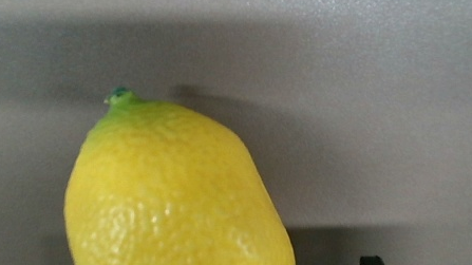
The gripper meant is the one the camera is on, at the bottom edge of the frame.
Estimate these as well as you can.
L/R of the lemon w.r.t. gripper ... left
Hand cam up/down from the tool axis for the lemon ... up
